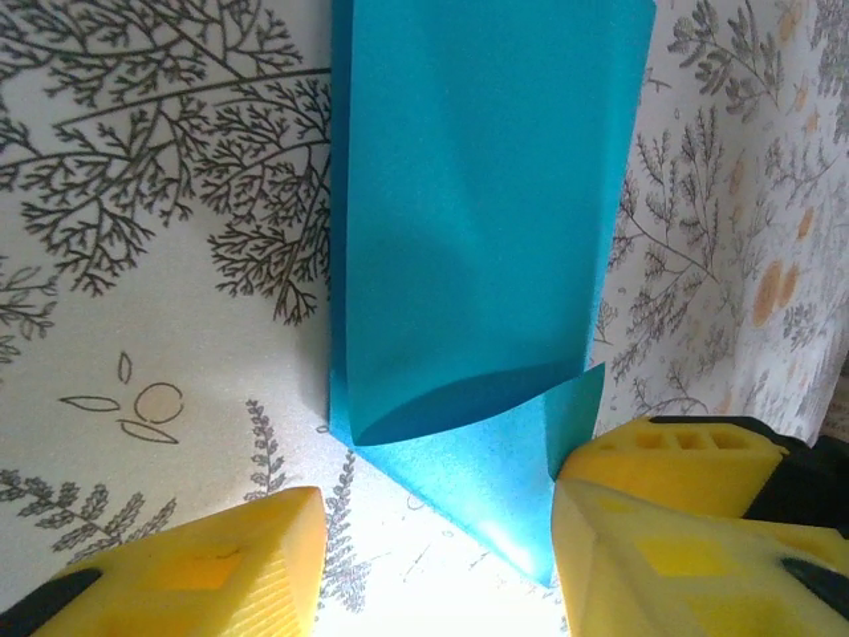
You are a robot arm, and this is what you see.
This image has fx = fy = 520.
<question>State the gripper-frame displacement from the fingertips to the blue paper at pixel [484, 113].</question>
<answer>0.4 inches right / 2.5 inches up / 1.8 inches forward</answer>
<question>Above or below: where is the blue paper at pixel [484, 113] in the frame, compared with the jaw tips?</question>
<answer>above</answer>
